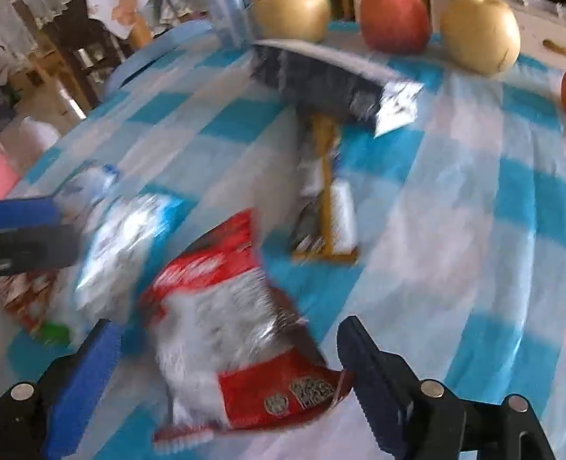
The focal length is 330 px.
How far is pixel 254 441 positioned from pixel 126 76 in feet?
1.538

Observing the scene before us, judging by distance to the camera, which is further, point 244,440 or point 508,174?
point 508,174

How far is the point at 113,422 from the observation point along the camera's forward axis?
4.93 inches

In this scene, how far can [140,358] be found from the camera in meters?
0.145

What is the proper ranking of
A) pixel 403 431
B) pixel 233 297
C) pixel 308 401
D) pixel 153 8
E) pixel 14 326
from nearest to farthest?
pixel 403 431 < pixel 308 401 < pixel 233 297 < pixel 14 326 < pixel 153 8

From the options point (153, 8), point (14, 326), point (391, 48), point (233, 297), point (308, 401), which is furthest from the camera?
point (153, 8)

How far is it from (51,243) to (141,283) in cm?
6.1

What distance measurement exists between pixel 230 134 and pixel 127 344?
16.8 centimetres

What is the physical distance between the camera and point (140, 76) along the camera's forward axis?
38.5 centimetres

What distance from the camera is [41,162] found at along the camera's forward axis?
30.9 centimetres

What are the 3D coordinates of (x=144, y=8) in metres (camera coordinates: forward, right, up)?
(1.057, -0.530, 0.928)

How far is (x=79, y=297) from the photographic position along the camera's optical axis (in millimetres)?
144

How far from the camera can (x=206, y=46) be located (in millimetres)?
397

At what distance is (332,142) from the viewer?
197 millimetres

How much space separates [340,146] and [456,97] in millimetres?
117

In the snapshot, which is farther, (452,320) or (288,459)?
(452,320)

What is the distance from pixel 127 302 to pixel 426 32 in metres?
0.335

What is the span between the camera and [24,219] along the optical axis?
0.151m

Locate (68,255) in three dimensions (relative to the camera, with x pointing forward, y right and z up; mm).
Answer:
(118, -90, -11)

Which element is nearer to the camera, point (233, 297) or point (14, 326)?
point (233, 297)

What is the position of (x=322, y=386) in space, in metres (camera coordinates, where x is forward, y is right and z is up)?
(0.103, 0.015, -0.052)

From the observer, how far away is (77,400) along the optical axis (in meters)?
0.068
